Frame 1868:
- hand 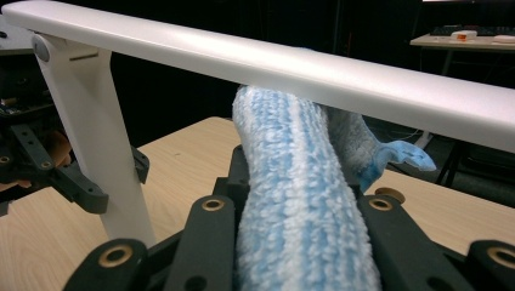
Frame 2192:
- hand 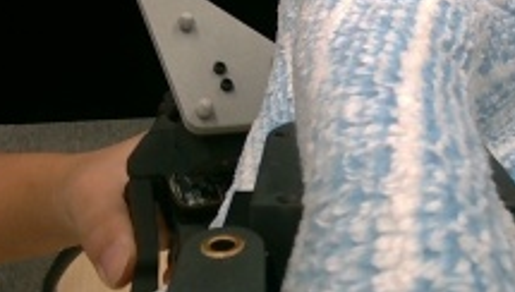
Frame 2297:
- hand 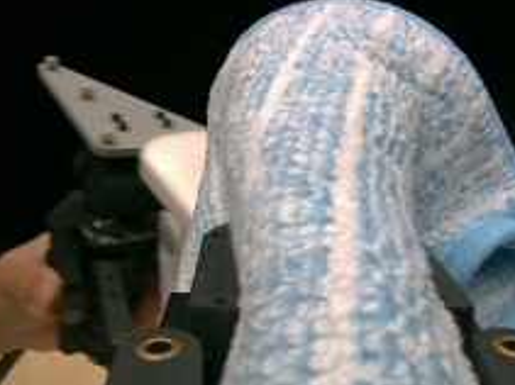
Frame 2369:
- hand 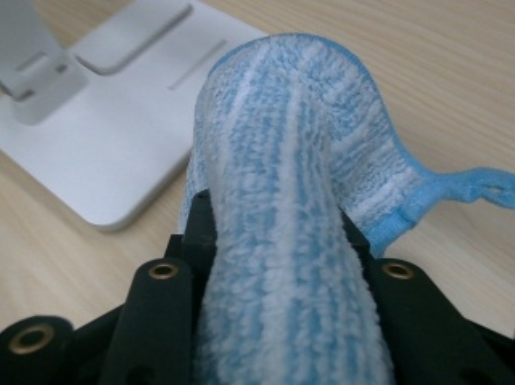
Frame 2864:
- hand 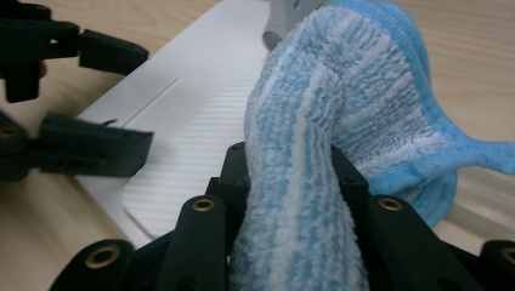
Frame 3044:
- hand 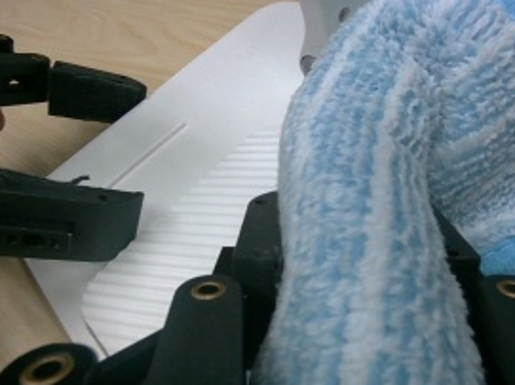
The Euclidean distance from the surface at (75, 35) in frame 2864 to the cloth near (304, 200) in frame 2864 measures 18.4 centimetres.
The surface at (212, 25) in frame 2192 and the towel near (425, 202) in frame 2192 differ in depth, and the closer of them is the towel near (425, 202) in frame 2192.
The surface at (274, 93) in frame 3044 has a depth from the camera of 17.0 centimetres.
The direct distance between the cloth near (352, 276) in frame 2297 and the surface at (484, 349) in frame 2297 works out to 2.1 centimetres.
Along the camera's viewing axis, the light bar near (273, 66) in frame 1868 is 8.7 centimetres out.
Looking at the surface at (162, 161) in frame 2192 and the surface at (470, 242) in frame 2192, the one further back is the surface at (162, 161) in frame 2192.
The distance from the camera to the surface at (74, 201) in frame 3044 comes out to 11.9 centimetres.
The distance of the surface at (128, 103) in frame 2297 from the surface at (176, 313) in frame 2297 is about 17.1 centimetres.
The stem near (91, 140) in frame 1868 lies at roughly 17.9 centimetres from the camera.
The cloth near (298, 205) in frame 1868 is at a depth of 6.3 centimetres.
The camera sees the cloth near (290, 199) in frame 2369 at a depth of 7.6 centimetres.
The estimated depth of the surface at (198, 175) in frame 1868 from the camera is 54.8 centimetres.
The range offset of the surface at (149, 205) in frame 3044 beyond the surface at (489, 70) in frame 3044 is 7.5 centimetres.
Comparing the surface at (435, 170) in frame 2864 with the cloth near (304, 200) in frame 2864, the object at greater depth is the surface at (435, 170) in frame 2864.
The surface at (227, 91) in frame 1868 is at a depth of 167.9 centimetres.
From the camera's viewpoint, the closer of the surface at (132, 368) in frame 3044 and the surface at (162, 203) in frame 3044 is the surface at (132, 368) in frame 3044.
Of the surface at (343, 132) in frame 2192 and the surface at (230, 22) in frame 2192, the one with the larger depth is the surface at (230, 22) in frame 2192.
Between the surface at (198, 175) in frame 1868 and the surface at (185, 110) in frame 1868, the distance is 98.0 centimetres.
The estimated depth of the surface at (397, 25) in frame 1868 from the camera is 176.4 centimetres.
